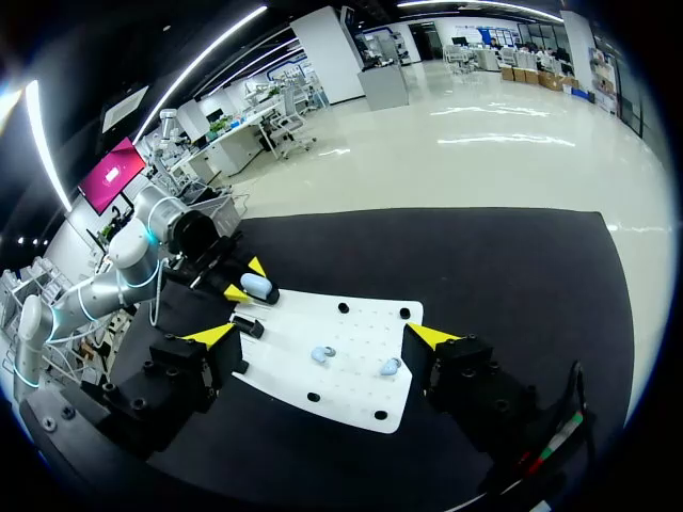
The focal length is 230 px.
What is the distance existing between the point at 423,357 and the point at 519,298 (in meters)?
0.225

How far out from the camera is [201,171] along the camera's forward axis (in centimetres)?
377.8

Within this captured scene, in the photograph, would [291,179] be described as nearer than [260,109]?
Yes

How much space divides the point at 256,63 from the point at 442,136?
536.5 centimetres

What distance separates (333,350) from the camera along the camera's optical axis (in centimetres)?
25.2

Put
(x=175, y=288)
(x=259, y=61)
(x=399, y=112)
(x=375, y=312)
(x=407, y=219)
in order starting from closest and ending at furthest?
(x=375, y=312) < (x=407, y=219) < (x=175, y=288) < (x=399, y=112) < (x=259, y=61)

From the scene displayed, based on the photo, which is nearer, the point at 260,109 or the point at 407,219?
the point at 407,219

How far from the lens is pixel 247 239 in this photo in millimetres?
506

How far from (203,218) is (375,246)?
10.65 inches

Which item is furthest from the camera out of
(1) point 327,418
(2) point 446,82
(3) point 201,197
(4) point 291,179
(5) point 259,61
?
(5) point 259,61

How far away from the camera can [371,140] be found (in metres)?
2.559

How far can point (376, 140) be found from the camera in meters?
2.511

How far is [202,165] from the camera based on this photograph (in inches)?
149.89

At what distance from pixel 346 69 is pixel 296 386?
17.382 feet

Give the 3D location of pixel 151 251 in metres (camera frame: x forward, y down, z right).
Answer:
(0.332, 0.004, -0.337)

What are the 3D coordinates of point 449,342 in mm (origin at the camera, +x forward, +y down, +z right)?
(74, 37, 48)

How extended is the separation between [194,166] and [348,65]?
12.445ft

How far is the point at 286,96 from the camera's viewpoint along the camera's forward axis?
8.959 ft

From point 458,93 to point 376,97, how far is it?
1597 millimetres

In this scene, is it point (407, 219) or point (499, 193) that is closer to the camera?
point (407, 219)

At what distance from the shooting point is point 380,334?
0.249 m

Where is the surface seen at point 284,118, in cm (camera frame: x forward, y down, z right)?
(290.9, -193.2, -65.6)

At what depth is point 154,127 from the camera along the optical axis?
4065mm
